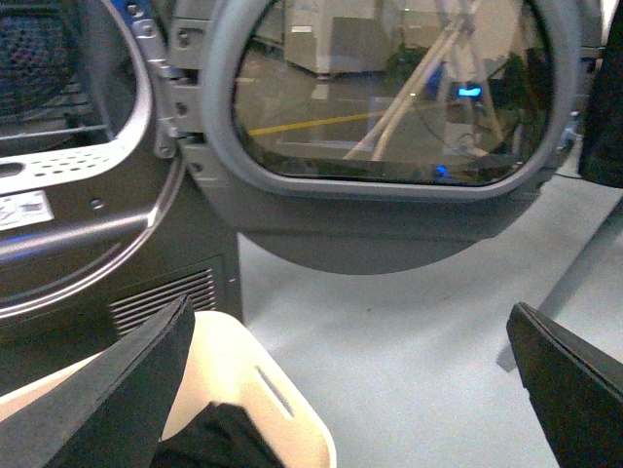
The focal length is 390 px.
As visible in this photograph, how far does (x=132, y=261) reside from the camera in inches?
21.93

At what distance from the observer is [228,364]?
50.6 centimetres

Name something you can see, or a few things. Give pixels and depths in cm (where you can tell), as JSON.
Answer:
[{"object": "dryer door", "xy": [389, 126]}, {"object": "hamper", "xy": [229, 361], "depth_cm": 50.6}]

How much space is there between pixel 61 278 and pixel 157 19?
347 mm

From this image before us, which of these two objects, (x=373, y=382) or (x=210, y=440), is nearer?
(x=210, y=440)

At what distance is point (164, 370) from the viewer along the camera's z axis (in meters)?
0.084

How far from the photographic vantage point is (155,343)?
0.080m

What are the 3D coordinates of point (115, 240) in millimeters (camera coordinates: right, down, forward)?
(-267, 1, 528)

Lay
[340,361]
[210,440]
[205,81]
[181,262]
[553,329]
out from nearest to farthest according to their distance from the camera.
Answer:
[553,329] → [205,81] → [210,440] → [181,262] → [340,361]

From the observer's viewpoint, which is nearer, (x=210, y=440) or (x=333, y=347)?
(x=210, y=440)

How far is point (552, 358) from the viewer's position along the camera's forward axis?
8.4 cm

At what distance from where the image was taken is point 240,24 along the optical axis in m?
0.346

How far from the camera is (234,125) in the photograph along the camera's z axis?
0.402 meters

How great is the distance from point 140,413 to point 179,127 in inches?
16.46

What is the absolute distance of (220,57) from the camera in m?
0.358

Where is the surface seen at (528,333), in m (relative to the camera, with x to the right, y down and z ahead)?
(0.052, 0.022, 0.092)

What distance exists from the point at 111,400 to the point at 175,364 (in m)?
0.023

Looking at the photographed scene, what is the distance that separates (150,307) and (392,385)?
17.29 inches
